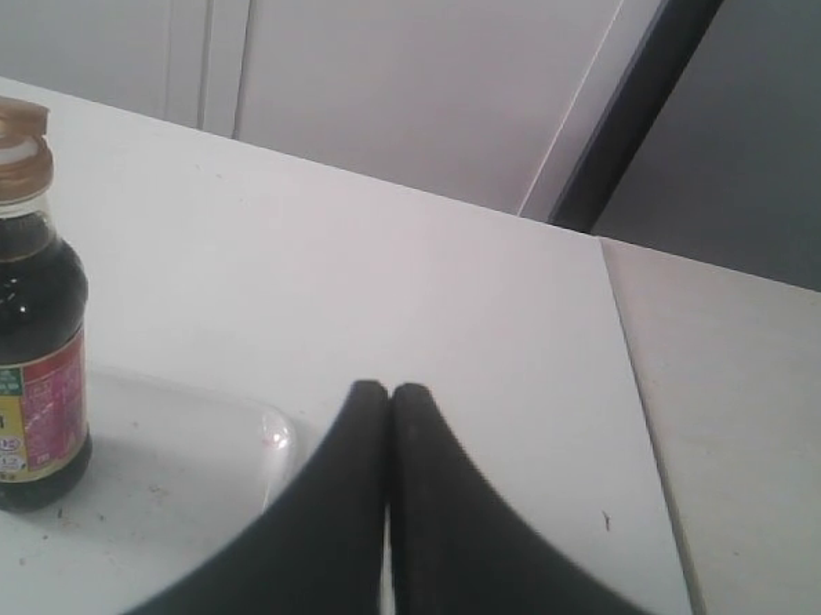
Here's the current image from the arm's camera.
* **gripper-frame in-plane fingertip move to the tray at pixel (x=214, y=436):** Left by 11.4 centimetres, then down by 20.6 centimetres
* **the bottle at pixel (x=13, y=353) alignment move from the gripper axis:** Left by 16.8 centimetres, then down by 8.0 centimetres
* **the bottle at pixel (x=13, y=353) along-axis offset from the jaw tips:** 17.6 centimetres
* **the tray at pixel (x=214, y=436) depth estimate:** 46.2 centimetres
